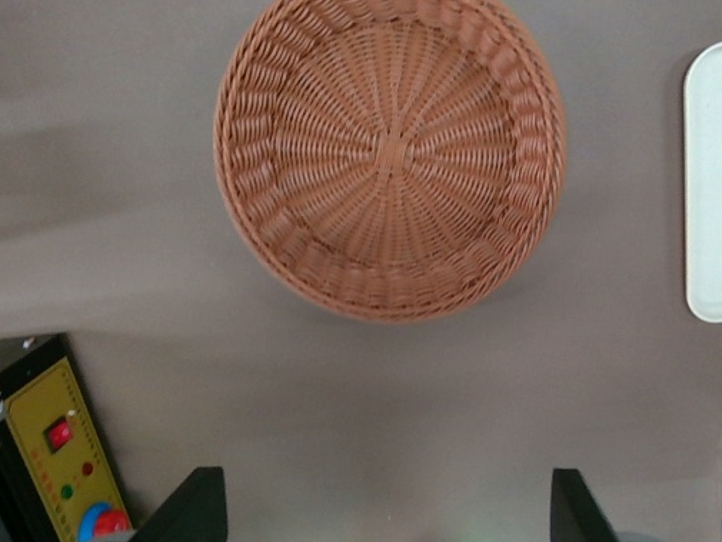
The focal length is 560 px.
**In the real world, how wide is the basket at (389,139)? A rough figure will do. Tell me briefly.**
The span of the basket at (389,139) from edge to edge is 29 centimeters.

